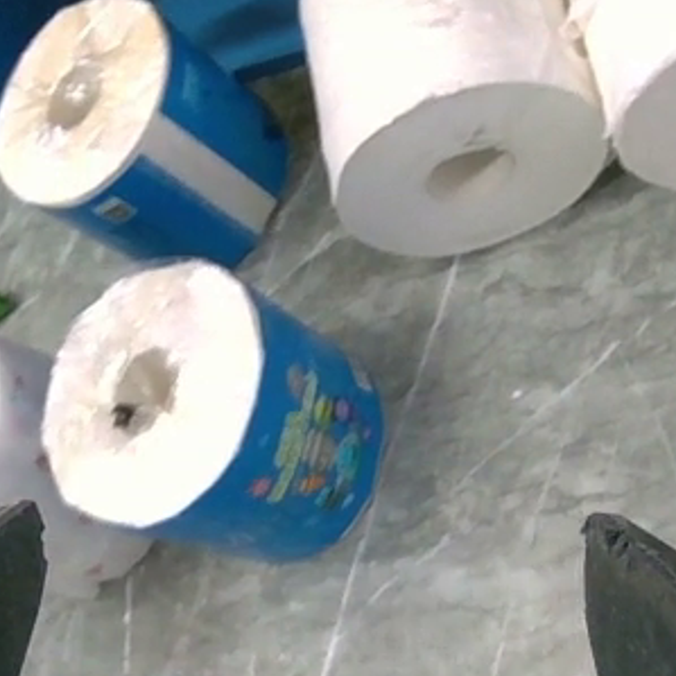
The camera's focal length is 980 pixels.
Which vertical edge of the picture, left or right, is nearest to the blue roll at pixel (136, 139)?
Left
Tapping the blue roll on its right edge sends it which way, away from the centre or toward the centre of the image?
Away from the centre
